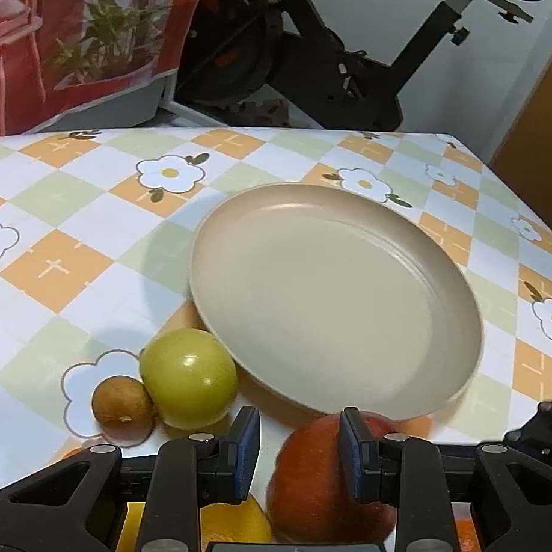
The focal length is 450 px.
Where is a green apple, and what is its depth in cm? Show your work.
Position in the image: (187, 371)
Endpoints: (166, 333), (215, 421)
Size in pixels = √((215 - 166)² + (421 - 333)²) = 101 px
Physical size ≈ 4.6 cm
Depth = focal length · physical size / size in pixels = 450 · 4.6 / 101 = 20.5 cm
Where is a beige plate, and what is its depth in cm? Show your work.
Position in the image: (321, 289)
Endpoints: (196, 232), (473, 371)
Size in pixels = √((473 - 196)² + (371 - 232)²) = 310 px
Physical size ≈ 19.0 cm
Depth = focal length · physical size / size in pixels = 450 · 19.0 / 310 = 27.6 cm
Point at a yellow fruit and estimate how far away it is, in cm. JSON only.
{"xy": [244, 522], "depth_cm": 14.6}
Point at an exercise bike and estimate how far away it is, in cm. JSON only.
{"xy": [240, 47], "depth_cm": 111.3}
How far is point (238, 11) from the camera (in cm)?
102.3
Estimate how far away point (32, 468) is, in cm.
17.5
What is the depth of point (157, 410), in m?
0.195
